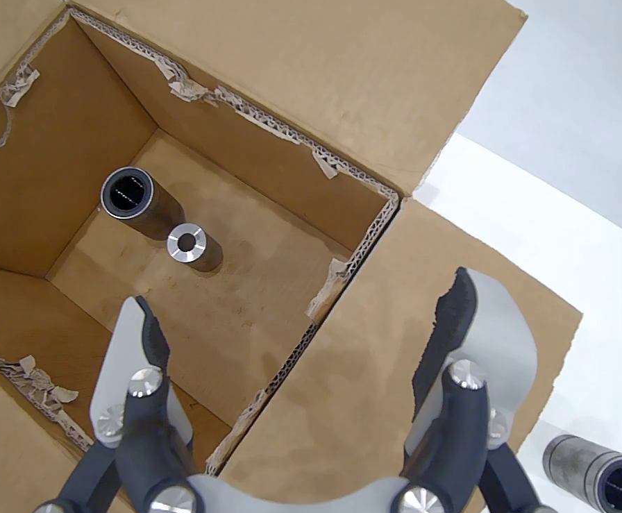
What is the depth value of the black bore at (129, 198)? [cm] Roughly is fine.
33

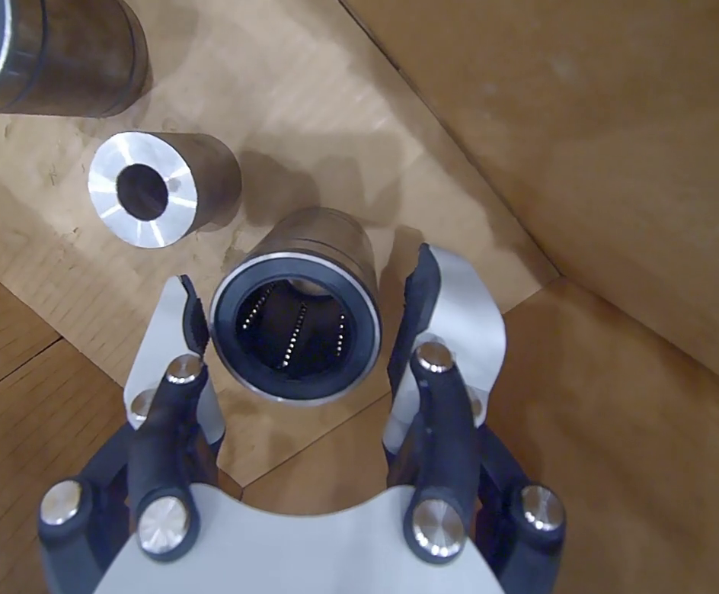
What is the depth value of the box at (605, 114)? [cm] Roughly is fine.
6

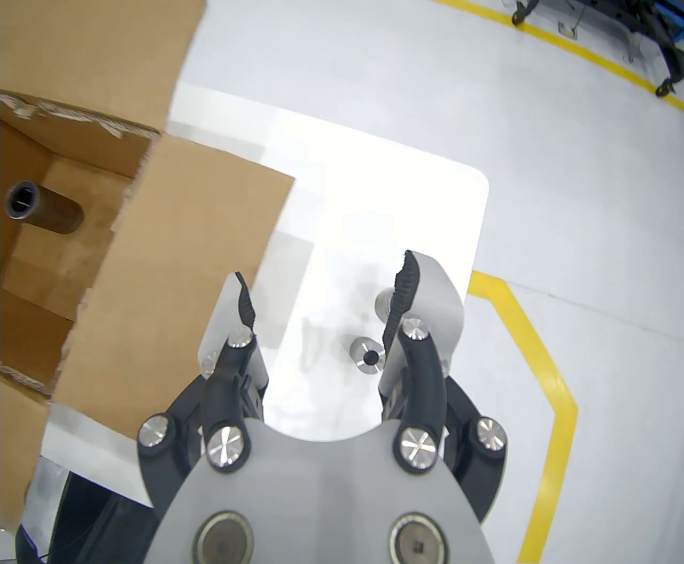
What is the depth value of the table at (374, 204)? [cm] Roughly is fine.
37

